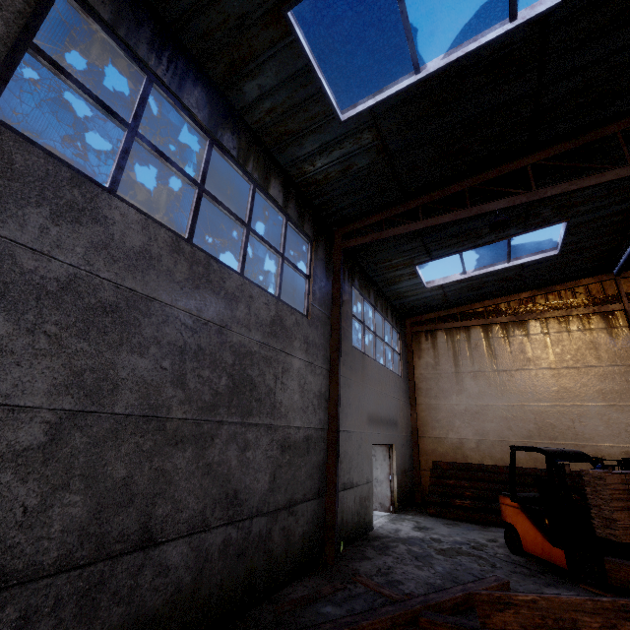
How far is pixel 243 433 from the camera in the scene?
4.84 m

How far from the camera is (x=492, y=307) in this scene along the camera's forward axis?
13781 millimetres

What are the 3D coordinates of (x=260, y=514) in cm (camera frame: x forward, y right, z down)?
(493, -85, 312)

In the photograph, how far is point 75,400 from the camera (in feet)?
9.75

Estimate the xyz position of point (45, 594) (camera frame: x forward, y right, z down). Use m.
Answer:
(2.61, -2.23, 2.31)

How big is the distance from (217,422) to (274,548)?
247 cm

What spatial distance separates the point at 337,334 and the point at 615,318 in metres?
11.3

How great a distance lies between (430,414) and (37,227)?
14176 millimetres

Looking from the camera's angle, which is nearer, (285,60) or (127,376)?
(127,376)

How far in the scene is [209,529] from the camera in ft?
13.4

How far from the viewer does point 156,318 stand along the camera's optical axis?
3.81m

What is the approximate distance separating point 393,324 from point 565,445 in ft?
24.2

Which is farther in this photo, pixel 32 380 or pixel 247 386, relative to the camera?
pixel 247 386

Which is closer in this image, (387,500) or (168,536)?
(168,536)

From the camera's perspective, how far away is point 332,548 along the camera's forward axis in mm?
6309

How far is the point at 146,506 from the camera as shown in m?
3.42

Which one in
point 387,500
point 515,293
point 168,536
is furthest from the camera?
point 515,293

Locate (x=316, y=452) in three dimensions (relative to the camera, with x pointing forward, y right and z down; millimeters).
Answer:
(6621, 31, 2886)

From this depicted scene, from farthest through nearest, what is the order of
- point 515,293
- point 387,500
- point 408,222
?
1. point 515,293
2. point 387,500
3. point 408,222

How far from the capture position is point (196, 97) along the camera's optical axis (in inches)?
193

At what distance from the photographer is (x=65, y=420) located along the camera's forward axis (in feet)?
9.46

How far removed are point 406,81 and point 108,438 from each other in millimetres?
6900

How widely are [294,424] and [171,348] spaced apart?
3050mm
